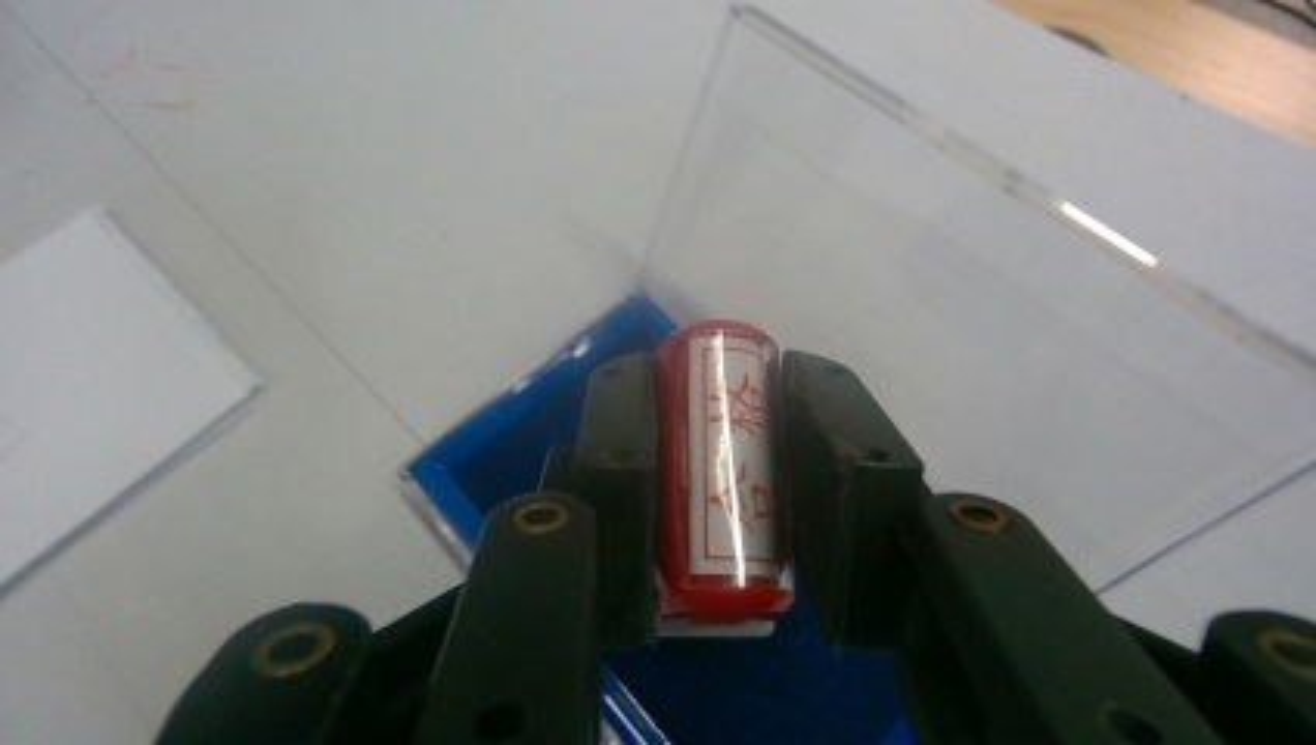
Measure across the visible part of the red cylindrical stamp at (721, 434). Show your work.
Physical size: about 4.0 cm
Opposite edges: (720, 321), (725, 622)
Size in pixels = sqrt((725 - 720)^2 + (622 - 321)^2) = 301 px
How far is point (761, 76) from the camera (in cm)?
27.3
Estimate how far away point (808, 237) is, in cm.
23.3
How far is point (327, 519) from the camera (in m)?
0.186
